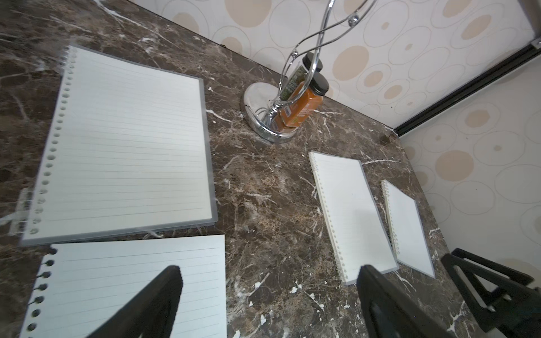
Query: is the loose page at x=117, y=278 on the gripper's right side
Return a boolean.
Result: False
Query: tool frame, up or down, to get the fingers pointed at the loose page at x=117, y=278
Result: Down.
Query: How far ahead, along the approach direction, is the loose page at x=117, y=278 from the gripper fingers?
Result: 0.068 m.
